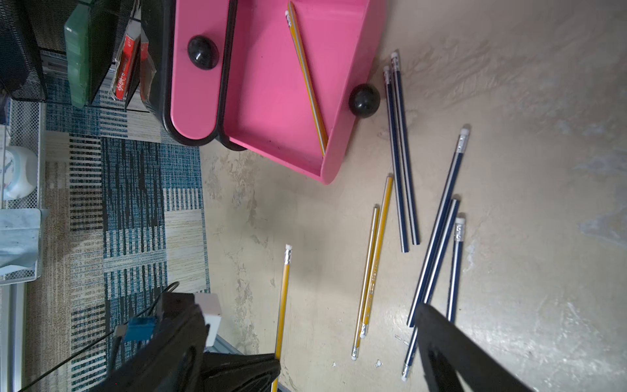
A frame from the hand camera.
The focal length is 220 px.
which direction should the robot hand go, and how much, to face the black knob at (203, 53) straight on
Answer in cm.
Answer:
Left 11.5 cm; up 10.8 cm
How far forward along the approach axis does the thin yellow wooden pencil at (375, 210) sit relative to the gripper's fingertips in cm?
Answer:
16.4 cm
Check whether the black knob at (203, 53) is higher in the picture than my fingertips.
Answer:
Yes
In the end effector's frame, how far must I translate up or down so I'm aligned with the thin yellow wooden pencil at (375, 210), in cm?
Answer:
Down 4.5 cm
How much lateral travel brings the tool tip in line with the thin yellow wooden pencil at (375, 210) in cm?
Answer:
Right 7.6 cm
